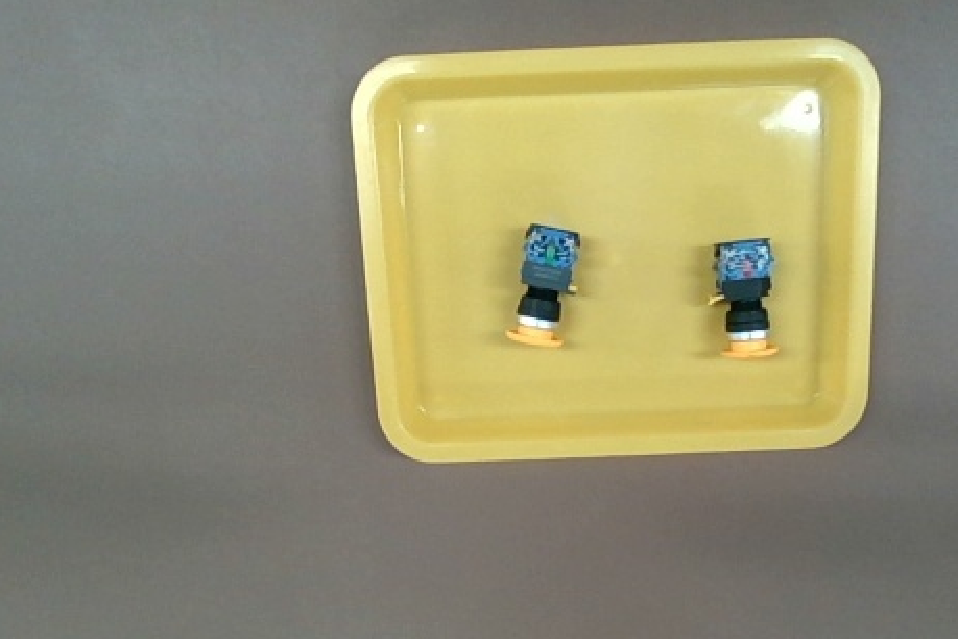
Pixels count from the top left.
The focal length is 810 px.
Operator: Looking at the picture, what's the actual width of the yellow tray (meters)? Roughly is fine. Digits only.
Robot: 0.33
